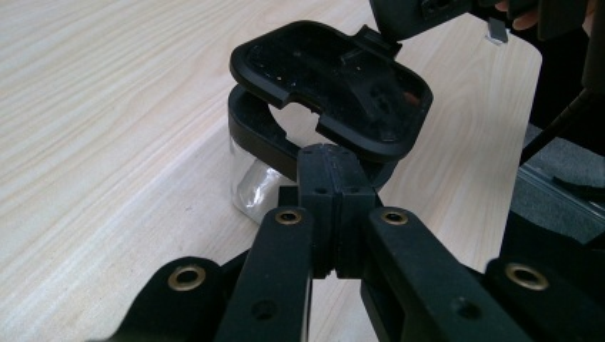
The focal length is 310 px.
Looking at this photo, what's the depth of the spot at (492,154)? Measure in centimeters. 26.0
does the camera sit more than 7.9 cm from the spot at (231,213)
Write 1 for yes and 0 for no. 1
How far does the spot at (84,230) lie from the point of view of this shot? Measure in centimeters. 16.6
What's the spatial distance between the spot at (492,154) and the spot at (84,230)? Measure in centimeters. 29.7
Next: depth of the spot at (286,71) minus depth of the spot at (581,302). Measure in centimeters. 7.8
Depth of the spot at (72,61) from the viewer? Measure in centimeters. 22.7
